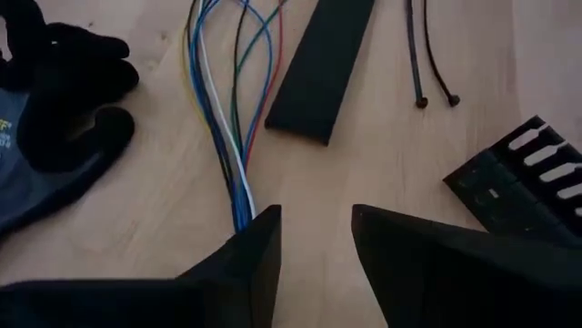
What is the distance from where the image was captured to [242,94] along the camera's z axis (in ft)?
0.777

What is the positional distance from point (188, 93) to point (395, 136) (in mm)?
165

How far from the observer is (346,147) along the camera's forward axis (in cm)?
21.8

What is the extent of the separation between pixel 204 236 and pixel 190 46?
16.7 centimetres

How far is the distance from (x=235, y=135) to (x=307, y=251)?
10.0cm

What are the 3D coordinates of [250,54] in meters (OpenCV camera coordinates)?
(-0.037, -0.097, 0.254)

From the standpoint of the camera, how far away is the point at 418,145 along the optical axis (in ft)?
0.725

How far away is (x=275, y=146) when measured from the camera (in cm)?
21.7

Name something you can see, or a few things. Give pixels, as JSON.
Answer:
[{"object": "cables", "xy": [227, 137]}]

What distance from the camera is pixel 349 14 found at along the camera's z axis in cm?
27.0

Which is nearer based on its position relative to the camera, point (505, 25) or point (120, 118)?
point (120, 118)

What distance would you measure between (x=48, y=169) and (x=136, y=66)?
0.349 feet

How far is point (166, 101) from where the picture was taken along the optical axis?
23.2cm

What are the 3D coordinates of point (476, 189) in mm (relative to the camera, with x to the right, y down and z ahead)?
(122, 16, 195)

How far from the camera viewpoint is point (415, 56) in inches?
10.12

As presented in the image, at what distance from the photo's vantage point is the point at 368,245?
3.57 inches

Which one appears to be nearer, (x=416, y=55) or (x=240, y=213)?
(x=240, y=213)

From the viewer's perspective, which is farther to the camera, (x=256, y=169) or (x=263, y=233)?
(x=256, y=169)
